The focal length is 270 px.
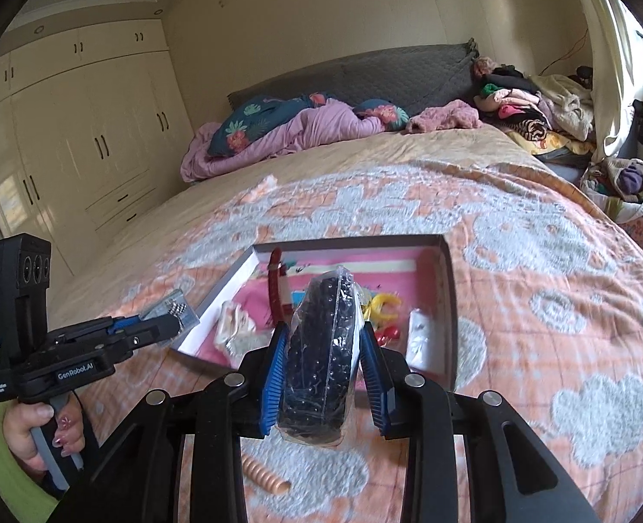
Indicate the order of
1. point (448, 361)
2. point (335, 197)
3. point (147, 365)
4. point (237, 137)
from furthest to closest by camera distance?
1. point (237, 137)
2. point (335, 197)
3. point (147, 365)
4. point (448, 361)

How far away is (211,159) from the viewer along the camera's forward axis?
1.506m

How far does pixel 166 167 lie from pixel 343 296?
284.1cm

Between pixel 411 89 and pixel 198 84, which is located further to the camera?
pixel 198 84

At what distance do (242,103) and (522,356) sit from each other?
2563 mm

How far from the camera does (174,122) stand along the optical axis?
7.381 feet

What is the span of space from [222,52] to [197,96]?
57.3 centimetres

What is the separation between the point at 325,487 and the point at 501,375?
17.6 centimetres

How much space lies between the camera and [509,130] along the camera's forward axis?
1.071m

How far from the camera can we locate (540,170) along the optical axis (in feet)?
1.493

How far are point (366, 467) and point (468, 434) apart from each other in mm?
147

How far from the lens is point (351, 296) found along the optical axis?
3.87 inches

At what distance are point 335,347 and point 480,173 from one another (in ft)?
2.089

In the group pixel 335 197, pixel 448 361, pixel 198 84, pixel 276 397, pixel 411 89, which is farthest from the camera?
pixel 198 84

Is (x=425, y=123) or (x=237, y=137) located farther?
(x=237, y=137)

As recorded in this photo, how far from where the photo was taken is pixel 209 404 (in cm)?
6.4

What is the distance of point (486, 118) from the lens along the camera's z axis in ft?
4.216

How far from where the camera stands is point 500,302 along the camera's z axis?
0.243 m

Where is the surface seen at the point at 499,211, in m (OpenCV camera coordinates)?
(0.330, -0.093, 0.405)

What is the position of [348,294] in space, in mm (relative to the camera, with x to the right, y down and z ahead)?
(10, 12, 99)

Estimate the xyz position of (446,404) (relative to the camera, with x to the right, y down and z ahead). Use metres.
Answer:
(0.036, 0.042, 0.063)

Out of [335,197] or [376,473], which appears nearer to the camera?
[376,473]

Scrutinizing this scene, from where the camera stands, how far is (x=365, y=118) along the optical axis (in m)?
1.372
